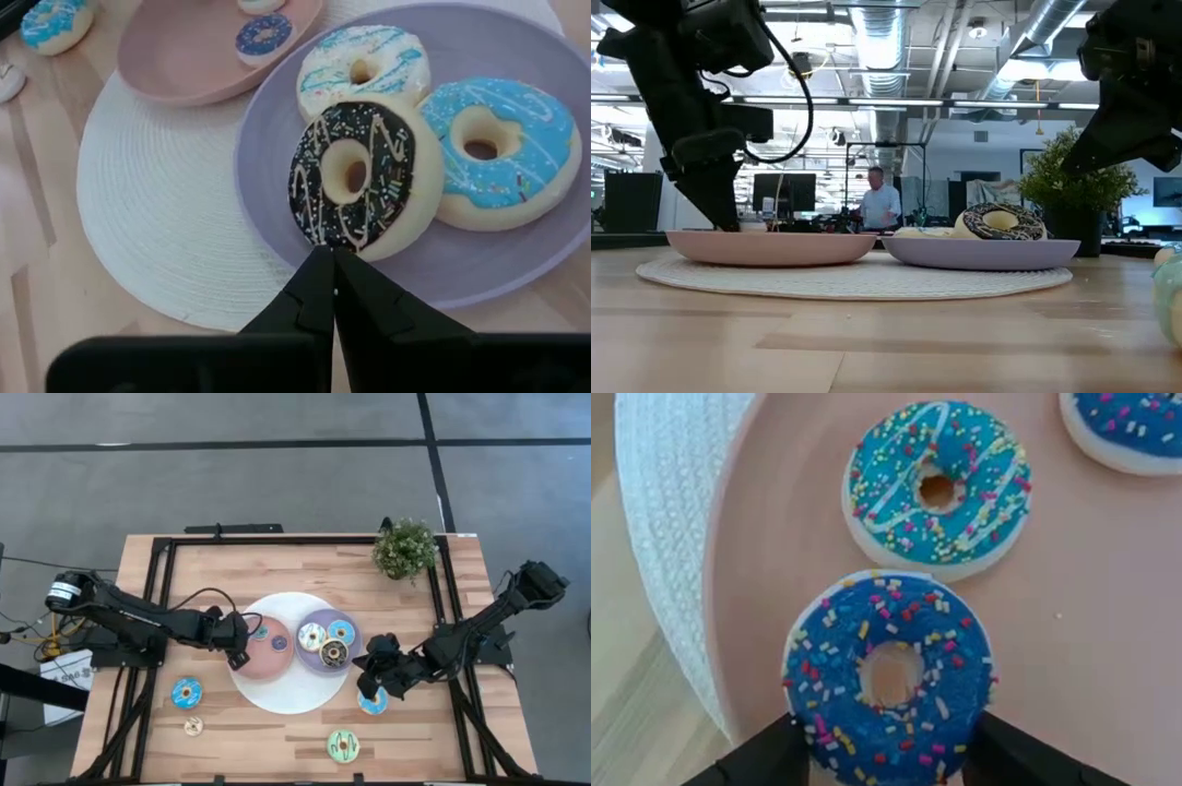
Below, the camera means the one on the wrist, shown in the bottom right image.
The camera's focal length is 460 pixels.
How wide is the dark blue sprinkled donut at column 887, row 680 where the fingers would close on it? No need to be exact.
4 cm

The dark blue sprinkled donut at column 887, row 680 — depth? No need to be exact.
9 cm

